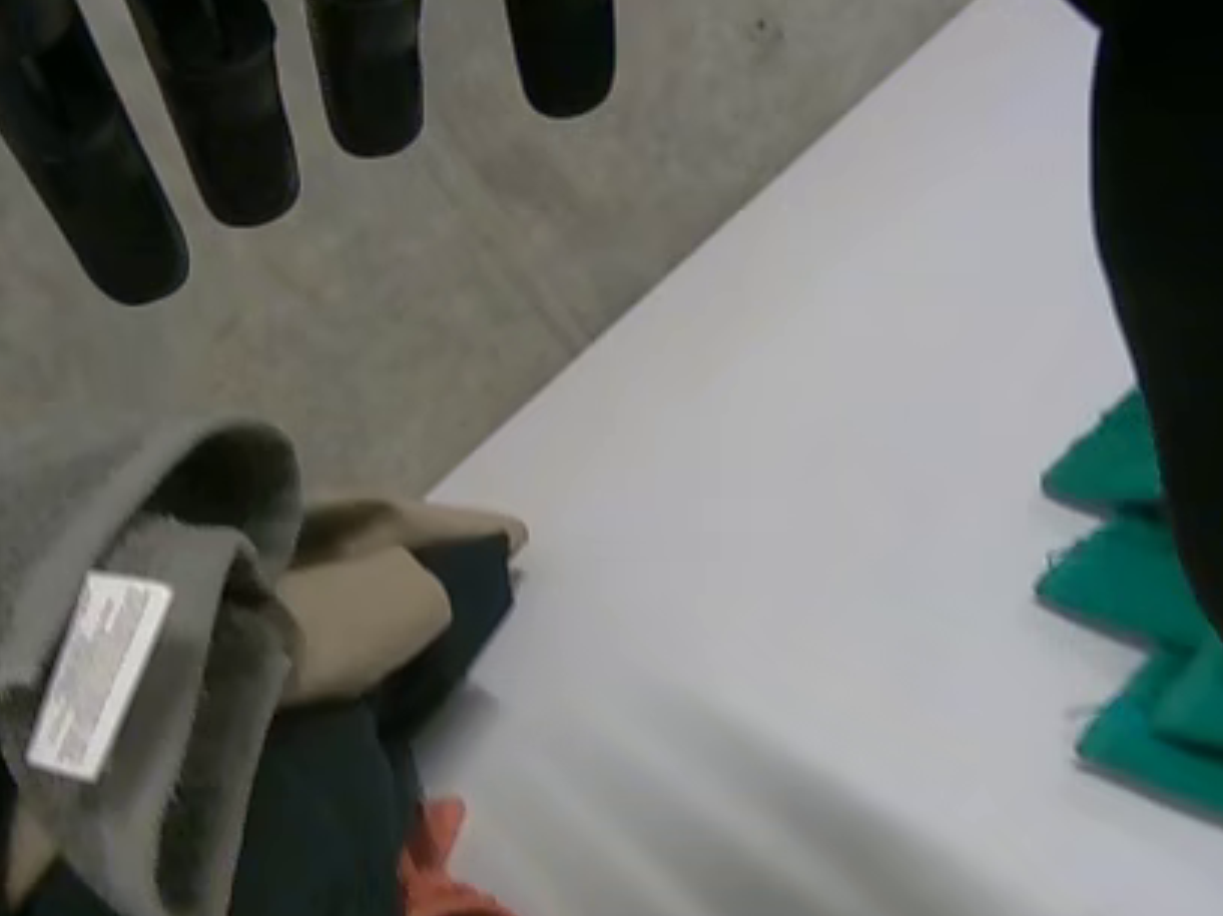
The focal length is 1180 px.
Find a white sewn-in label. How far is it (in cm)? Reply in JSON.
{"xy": [124, 608], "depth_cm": 26.6}
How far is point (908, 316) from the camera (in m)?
0.464
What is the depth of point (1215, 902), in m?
0.210
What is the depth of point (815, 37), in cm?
73.8
